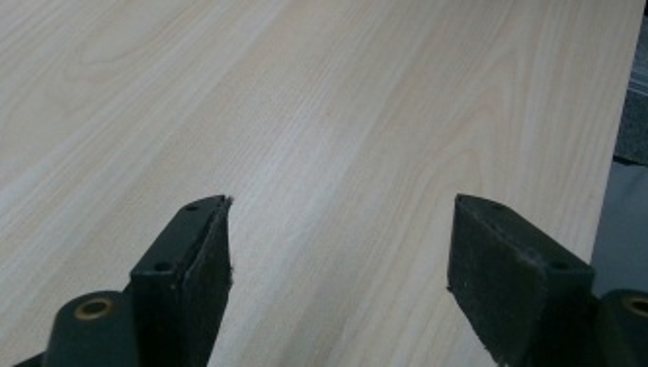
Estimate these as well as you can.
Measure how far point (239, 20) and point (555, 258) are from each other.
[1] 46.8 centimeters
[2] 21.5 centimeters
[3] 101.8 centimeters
[2]

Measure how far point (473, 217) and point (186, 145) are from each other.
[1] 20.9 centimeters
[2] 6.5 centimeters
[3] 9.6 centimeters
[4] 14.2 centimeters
[4]

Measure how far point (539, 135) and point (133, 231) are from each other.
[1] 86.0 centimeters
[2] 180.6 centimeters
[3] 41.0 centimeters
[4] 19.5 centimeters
[4]

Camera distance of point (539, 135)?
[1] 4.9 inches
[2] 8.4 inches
[2]

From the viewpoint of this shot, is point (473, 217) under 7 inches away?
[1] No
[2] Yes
[2]

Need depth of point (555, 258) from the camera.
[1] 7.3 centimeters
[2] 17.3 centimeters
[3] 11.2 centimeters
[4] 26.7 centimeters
[1]

